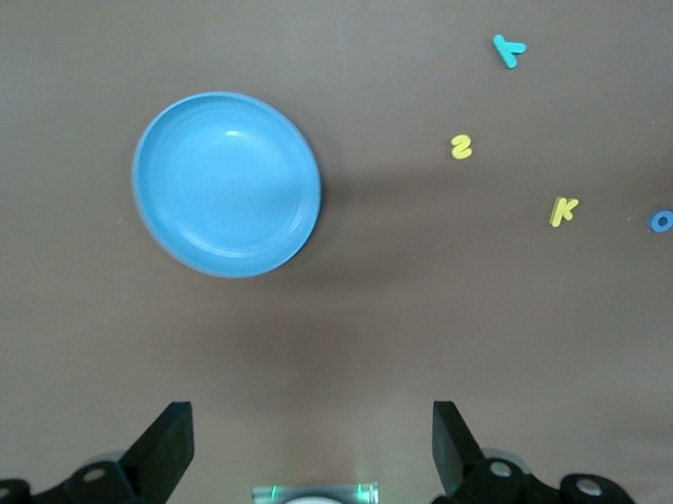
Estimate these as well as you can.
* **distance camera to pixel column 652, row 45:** 39.9 cm
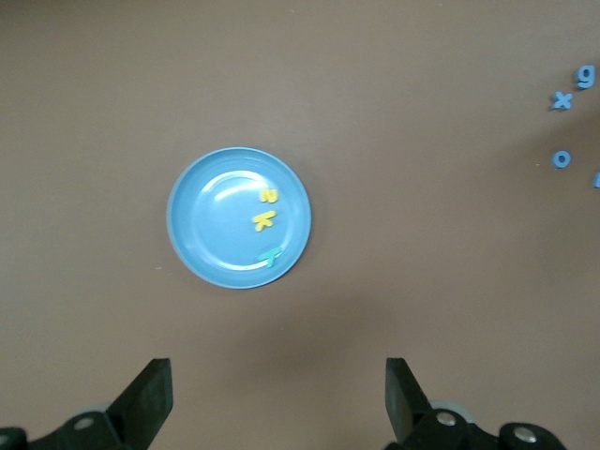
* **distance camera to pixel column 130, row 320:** 53.4 cm
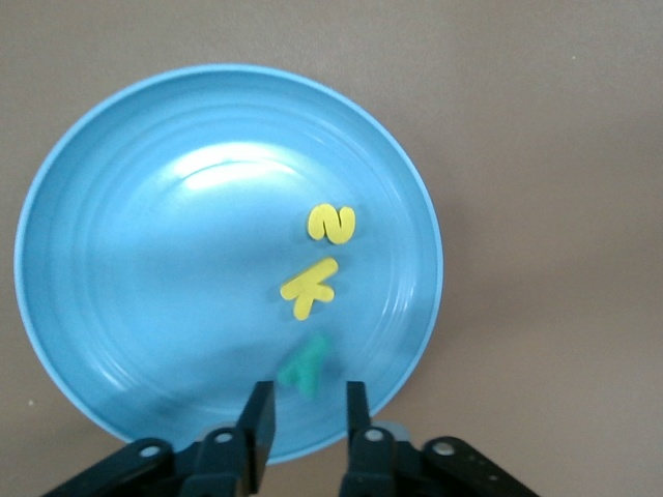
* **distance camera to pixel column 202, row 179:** 19.7 cm
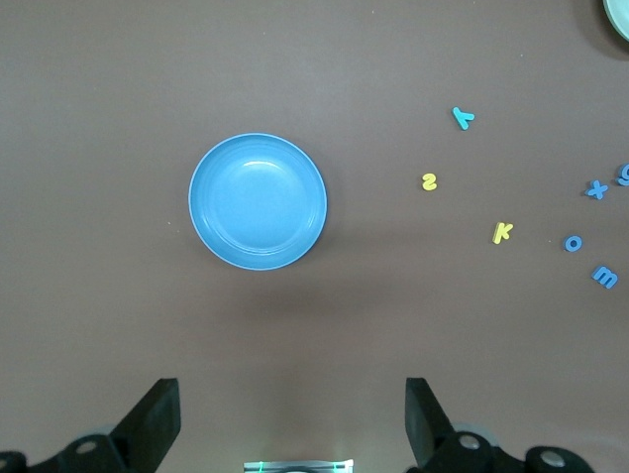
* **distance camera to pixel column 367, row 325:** 61.8 cm
